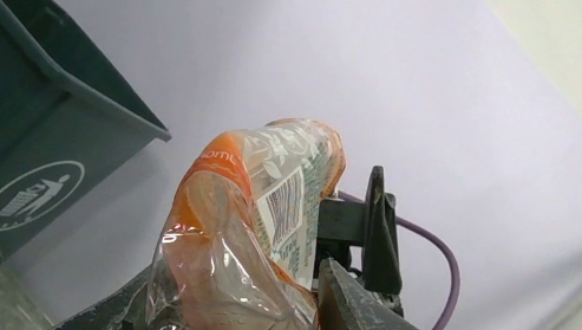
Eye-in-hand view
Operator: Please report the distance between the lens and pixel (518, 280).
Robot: Looks like 801 millimeters.
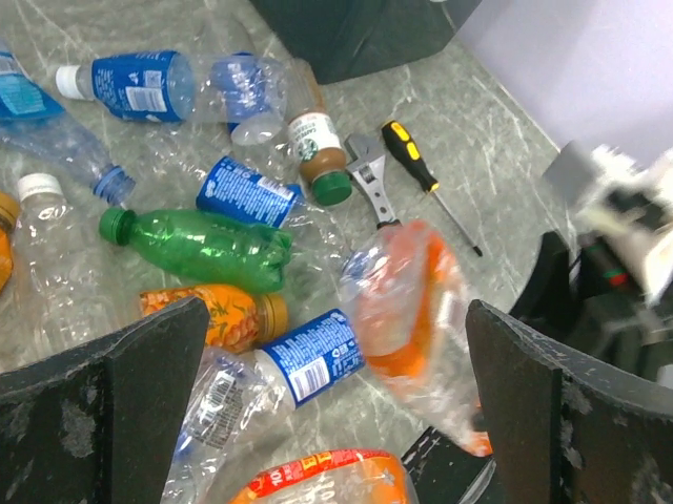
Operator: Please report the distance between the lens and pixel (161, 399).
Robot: Looks like 117 millimeters.
